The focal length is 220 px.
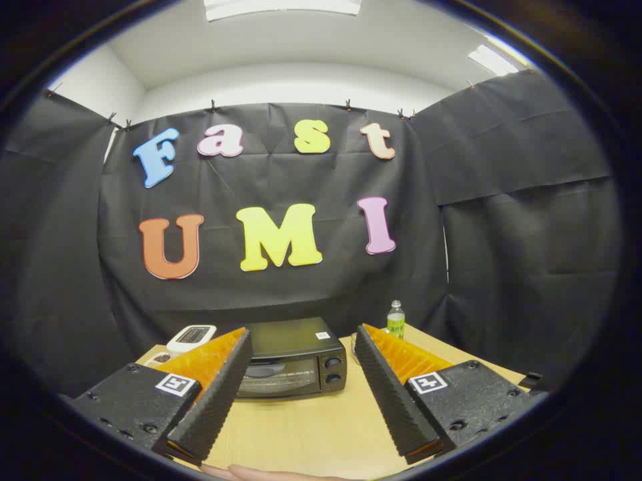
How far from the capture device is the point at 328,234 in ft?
3.20

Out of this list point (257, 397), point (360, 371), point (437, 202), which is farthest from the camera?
point (437, 202)

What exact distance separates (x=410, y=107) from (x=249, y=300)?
1.94 m

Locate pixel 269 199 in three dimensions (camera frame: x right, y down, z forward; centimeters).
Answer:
(-23.3, -21.6, 96.0)

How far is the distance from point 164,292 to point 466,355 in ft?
3.73

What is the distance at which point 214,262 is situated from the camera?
0.81 m

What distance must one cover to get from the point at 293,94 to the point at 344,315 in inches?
61.99

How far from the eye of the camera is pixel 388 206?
1.06 m

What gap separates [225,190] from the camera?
90.7cm

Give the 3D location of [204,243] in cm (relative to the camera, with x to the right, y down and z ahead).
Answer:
(-48.0, 1.0, 82.0)

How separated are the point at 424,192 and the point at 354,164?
17.38 inches

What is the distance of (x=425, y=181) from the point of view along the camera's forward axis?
1167 millimetres

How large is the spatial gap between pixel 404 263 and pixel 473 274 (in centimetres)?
39.0

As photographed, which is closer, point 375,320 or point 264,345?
point 264,345

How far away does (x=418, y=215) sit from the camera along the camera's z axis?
1.10 metres

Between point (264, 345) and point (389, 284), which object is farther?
point (389, 284)

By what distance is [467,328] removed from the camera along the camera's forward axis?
0.88 meters

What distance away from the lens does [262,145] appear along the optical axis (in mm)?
1011

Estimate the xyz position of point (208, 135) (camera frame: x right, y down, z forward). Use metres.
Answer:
(-0.591, -0.665, 0.940)

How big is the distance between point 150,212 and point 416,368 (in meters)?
1.10

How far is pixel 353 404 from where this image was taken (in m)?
0.36

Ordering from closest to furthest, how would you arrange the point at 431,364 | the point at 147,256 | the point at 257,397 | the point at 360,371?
the point at 431,364
the point at 257,397
the point at 360,371
the point at 147,256

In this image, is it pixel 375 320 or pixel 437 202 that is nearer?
pixel 375 320
